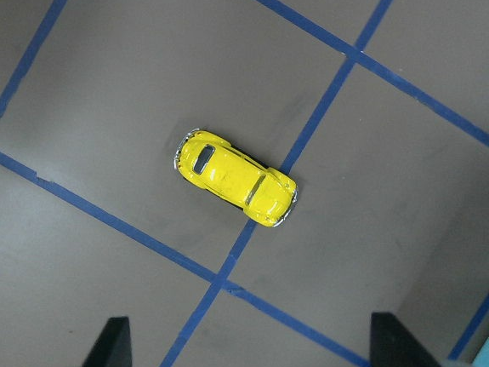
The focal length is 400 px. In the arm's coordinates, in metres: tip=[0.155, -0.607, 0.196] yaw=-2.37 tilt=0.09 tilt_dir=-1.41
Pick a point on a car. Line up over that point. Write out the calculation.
Car: pixel (213, 165)
Where the gripper would land: (221, 235)
Gap right in the image ≈ -0.007 m
Gap up in the image ≈ 0.064 m
Image right, in the arm's axes = (cos(yaw), sin(yaw)) = (cos(-2.37), sin(-2.37)) = (-0.717, -0.697)
Image up, in the arm's axes = (-sin(yaw), cos(yaw)) = (0.697, -0.717)
Move = gap right · image right + gap up · image up = -0.007 · (-0.717, -0.697) + 0.064 · (0.697, -0.717) = (0.050, -0.041) m
New position = tip + move = (0.155, -0.607) + (0.050, -0.041) = (0.205, -0.648) m
Distance to move = √(0.050² + (-0.041)²) = 0.065 m
Lined up before moving (within 0.02 m)? 0.065 ≥ 0.02, so no
